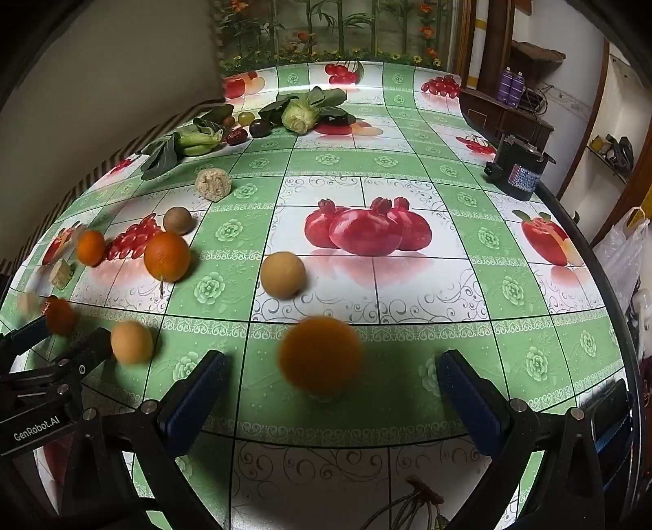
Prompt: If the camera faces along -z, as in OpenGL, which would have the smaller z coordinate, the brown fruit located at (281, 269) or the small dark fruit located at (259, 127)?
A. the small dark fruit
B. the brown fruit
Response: A

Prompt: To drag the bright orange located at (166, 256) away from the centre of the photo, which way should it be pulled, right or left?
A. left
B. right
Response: A

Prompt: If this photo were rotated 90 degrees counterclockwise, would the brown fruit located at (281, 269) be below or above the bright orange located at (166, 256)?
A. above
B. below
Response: A

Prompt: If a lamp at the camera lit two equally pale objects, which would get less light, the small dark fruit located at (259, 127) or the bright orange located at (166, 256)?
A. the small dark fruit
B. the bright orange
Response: A

